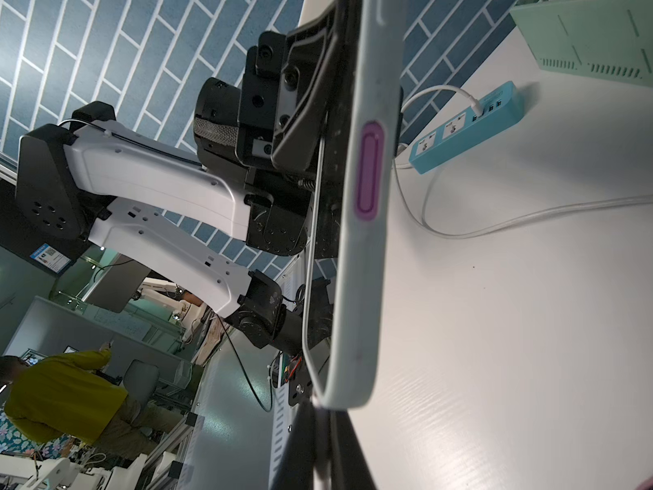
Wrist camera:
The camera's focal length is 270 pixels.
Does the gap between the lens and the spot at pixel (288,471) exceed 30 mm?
yes
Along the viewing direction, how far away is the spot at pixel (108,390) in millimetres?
1956 mm
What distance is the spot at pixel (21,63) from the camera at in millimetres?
487 mm
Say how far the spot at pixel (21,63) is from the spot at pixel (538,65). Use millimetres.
862 mm
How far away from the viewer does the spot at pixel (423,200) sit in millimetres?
434 mm
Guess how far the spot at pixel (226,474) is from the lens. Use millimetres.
448 mm
